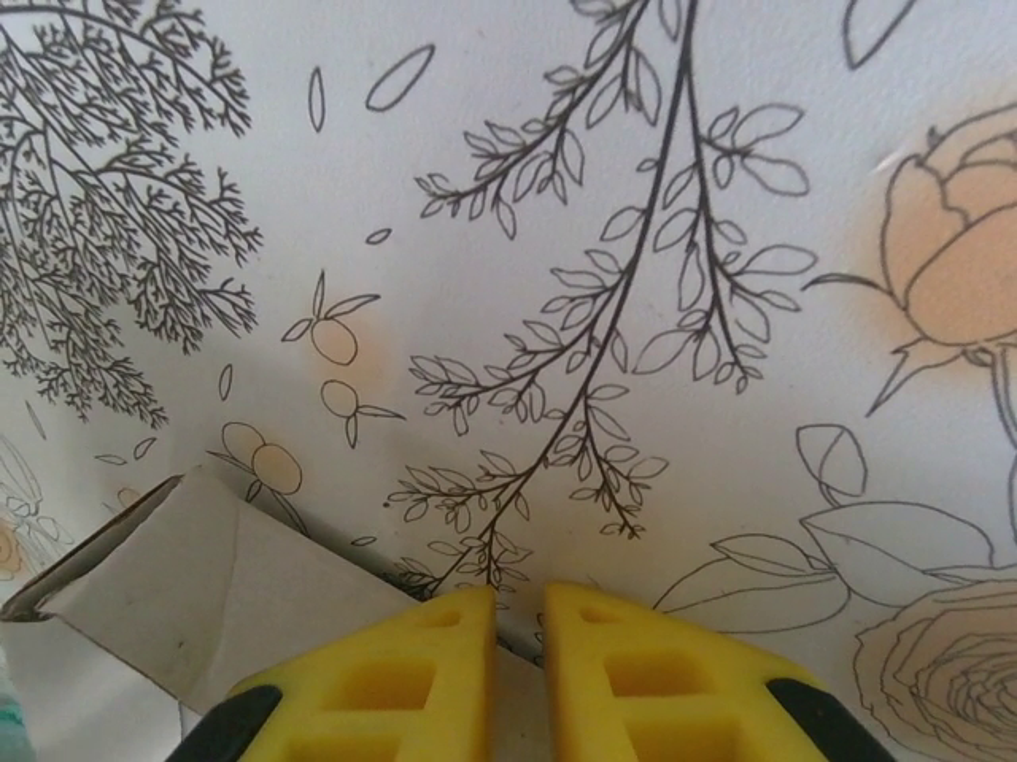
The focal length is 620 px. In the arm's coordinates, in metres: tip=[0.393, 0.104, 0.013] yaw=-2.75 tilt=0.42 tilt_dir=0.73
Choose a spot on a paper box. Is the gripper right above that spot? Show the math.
Paper box: pixel (193, 594)
Going straight down, the gripper lands at: (524, 609)
Gap right in the picture: about -0.043 m
Gap up in the picture: about 0.008 m
Picture right, in the arm's axes = (cos(yaw), sin(yaw)) = (cos(-2.75), sin(-2.75)) = (-0.924, -0.382)
Picture up, in the arm's axes = (-sin(yaw), cos(yaw)) = (0.382, -0.924)
Move = gap right * picture right + gap up * picture up = -0.043 * (-0.924, -0.382) + 0.008 * (0.382, -0.924) = (0.043, 0.009) m
Goal = tip + move = (0.393, 0.104) + (0.043, 0.009) = (0.436, 0.113) m
Length of the move = sqrt(0.043^2 + 0.009^2) = 0.044 m
Lined up (within 0.02 m)? 0.044 >= 0.02, so no
